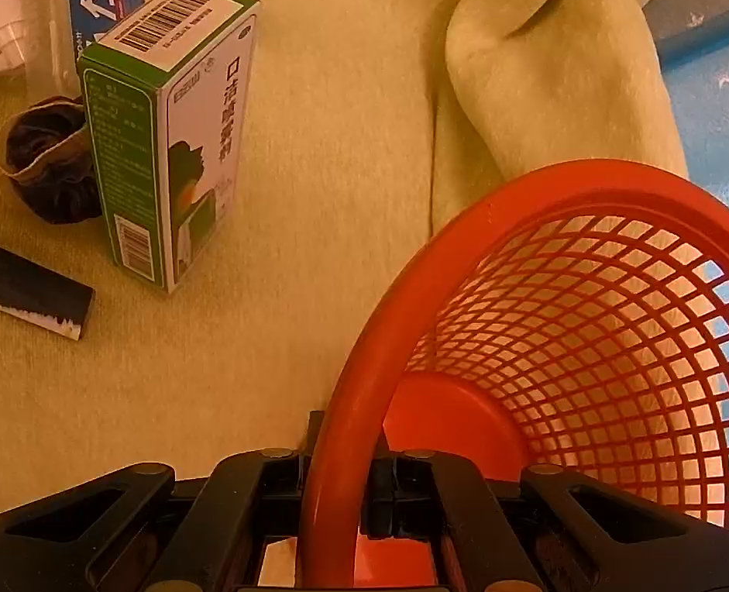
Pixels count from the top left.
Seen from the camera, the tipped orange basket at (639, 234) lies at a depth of 13.8 cm.
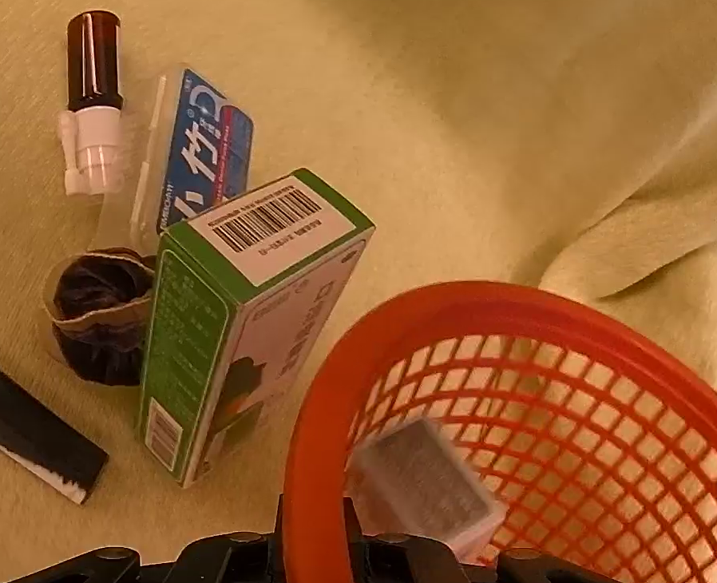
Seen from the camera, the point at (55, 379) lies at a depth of 17.8 cm.
